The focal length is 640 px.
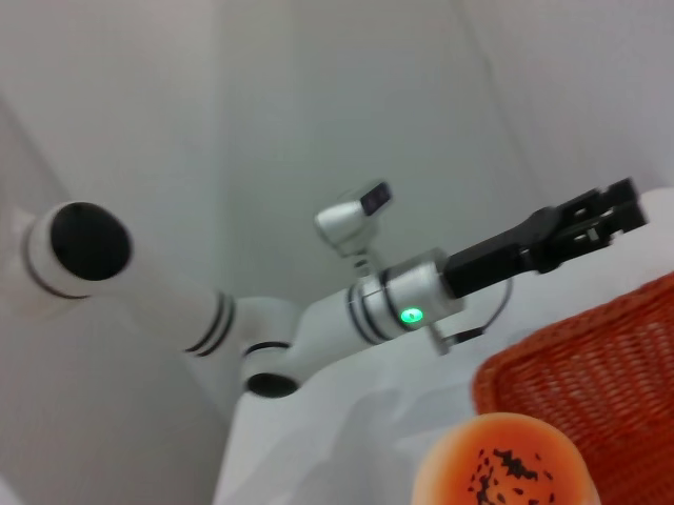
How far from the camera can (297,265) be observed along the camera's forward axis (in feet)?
4.185

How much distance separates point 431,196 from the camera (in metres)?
1.163

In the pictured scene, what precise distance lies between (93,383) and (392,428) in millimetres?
719

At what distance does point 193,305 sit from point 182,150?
2.081ft

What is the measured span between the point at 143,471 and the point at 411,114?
32.99 inches

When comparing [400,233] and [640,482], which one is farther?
[400,233]

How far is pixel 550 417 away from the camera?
48.1cm

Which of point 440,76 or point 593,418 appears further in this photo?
point 440,76

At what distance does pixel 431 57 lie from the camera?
1046 millimetres

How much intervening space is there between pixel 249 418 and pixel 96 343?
489mm

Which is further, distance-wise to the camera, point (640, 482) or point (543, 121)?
point (543, 121)

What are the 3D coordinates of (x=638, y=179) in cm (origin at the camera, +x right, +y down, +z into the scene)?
(39.8, -10.1, 87.0)

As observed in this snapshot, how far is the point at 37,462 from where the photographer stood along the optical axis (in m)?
1.058

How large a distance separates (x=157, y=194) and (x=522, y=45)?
69.9 centimetres

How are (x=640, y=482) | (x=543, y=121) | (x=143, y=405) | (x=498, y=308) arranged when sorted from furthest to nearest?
(x=143, y=405) → (x=543, y=121) → (x=498, y=308) → (x=640, y=482)

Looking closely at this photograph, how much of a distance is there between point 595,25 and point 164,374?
101.8 centimetres

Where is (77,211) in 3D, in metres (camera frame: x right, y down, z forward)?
(-0.226, -0.036, 0.545)

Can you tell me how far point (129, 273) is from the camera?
1.859ft

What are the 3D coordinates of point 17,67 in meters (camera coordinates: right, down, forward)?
(-0.544, -0.310, 1.071)

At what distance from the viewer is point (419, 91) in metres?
1.075

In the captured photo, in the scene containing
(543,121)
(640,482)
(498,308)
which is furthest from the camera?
(543,121)

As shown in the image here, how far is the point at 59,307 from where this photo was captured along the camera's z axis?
560 millimetres

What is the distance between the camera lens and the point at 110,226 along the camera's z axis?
56.1cm
